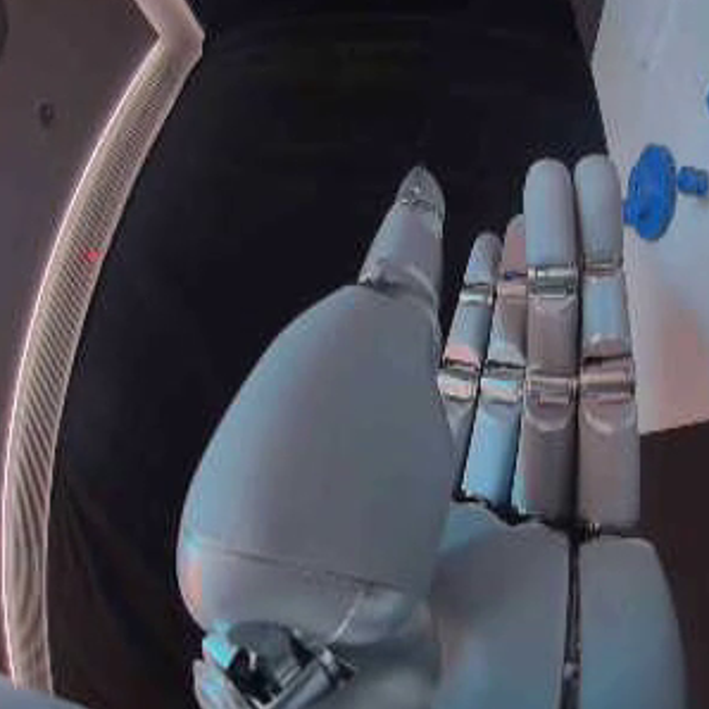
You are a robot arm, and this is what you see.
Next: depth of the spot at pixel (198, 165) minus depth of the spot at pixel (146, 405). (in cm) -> 17.4 centimetres.
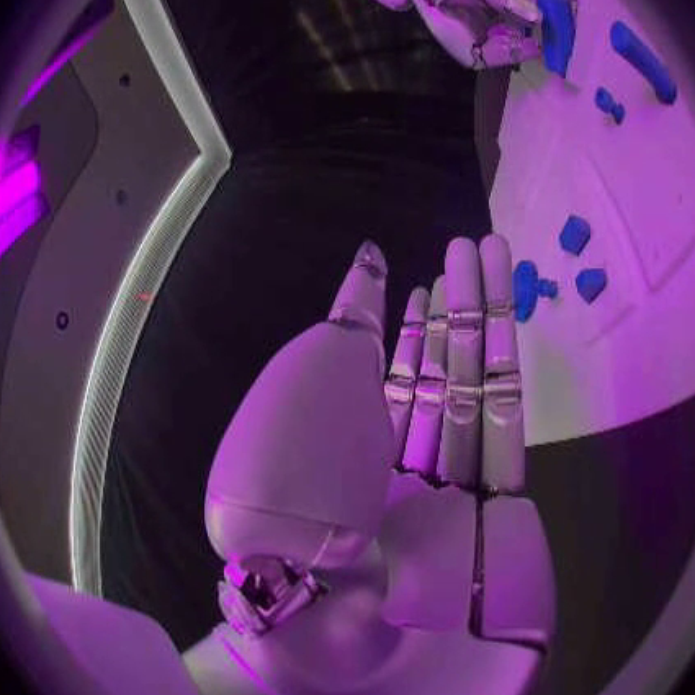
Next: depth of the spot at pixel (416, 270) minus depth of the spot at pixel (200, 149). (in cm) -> -35.0 centimetres.
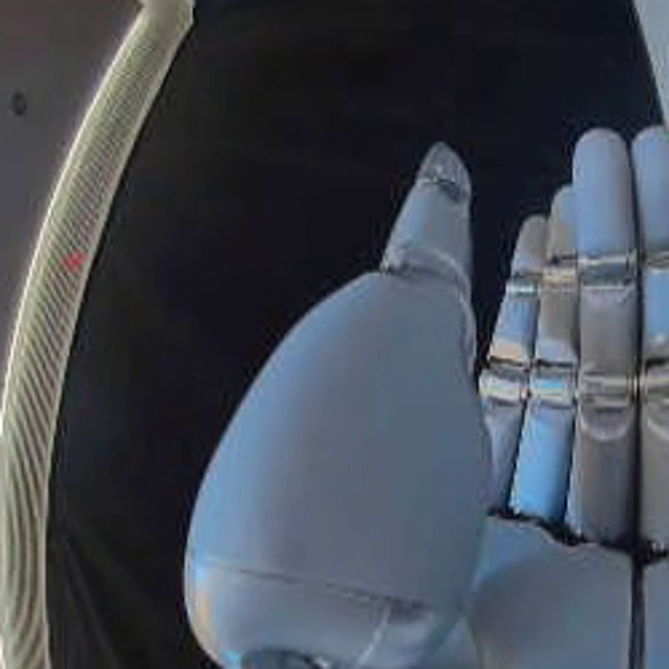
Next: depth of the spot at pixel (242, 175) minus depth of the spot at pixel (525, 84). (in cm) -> 28.7 centimetres.
